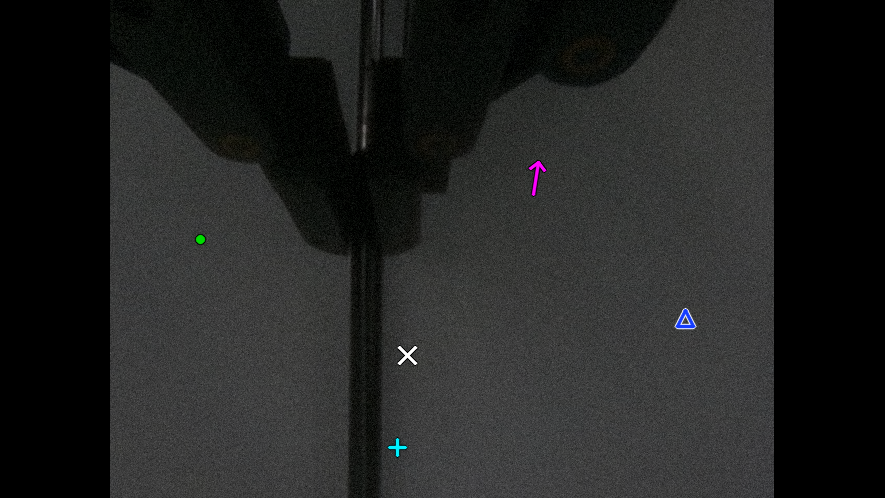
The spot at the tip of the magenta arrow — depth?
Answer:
Roughly 0.129 m.
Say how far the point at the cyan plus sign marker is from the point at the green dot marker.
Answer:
Roughly 0.079 m.
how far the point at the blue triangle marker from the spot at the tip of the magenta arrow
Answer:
Roughly 0.059 m.
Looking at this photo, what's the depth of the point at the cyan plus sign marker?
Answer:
Roughly 0.122 m.
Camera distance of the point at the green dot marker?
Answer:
Roughly 0.121 m.
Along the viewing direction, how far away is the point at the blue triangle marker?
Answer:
Roughly 0.129 m.
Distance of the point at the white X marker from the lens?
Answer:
Roughly 0.123 m.
